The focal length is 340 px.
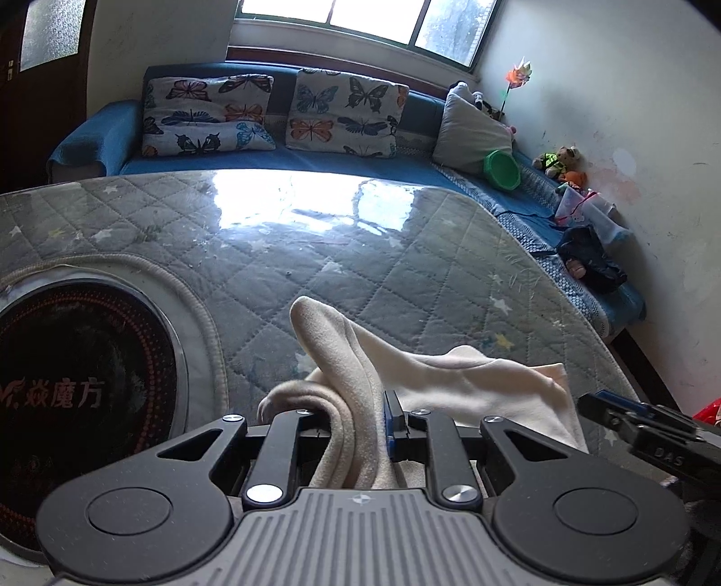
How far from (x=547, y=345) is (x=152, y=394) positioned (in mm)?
381

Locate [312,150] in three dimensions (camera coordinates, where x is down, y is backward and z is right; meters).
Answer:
(-0.806, -1.474, -0.252)

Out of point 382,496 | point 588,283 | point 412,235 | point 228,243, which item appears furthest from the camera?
point 588,283

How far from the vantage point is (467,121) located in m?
1.729

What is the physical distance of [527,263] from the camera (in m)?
0.467

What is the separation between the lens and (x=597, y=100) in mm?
1407

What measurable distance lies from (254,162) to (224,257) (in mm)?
1133

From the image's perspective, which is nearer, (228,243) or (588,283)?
(228,243)

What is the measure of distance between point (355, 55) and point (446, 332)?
247.3 centimetres

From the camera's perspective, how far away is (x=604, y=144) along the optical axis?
1473 millimetres

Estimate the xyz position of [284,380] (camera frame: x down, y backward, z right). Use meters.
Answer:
(0.045, -0.227, -0.056)

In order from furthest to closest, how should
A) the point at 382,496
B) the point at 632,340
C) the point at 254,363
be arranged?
the point at 632,340
the point at 254,363
the point at 382,496

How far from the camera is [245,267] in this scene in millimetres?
295

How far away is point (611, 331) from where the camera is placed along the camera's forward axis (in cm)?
118.1

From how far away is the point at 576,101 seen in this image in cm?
155.0

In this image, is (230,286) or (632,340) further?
(632,340)

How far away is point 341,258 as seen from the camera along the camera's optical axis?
13.47 inches

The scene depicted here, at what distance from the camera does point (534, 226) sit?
1519 mm

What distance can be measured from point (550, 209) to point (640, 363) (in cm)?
109.4

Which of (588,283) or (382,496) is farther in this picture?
(588,283)

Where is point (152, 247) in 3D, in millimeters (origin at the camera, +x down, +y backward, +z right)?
(-67, -278, -209)

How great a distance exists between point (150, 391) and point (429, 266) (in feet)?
1.014

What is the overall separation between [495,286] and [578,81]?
2.282 meters
